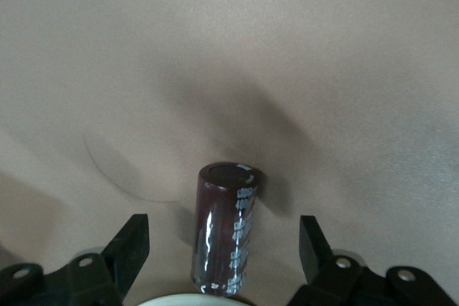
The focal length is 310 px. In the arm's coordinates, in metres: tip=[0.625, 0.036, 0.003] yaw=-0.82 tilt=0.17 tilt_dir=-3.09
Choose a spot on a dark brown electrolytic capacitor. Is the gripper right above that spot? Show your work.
Dark brown electrolytic capacitor: pixel (226, 231)
Spot straight below the gripper: (223, 235)
Offset right in the image ~ 0.005 m
Offset up in the image ~ 0.014 m
Image right, in the arm's axes = (cos(yaw), sin(yaw)) = (cos(-0.82), sin(-0.82)) = (0.682, -0.731)
Image up, in the arm's axes = (-sin(yaw), cos(yaw)) = (0.731, 0.682)
Move = offset right * image right + offset up * image up = 0.005 * (0.682, -0.731) + 0.014 * (0.731, 0.682) = (0.014, 0.006) m
Target = tip + move = (0.625, 0.036) + (0.014, 0.006) = (0.639, 0.042) m
Distance to move = sqrt(0.014**2 + 0.006**2) = 0.015 m
Lined up (within 0.02 m)? 0.015 < 0.02, so yes
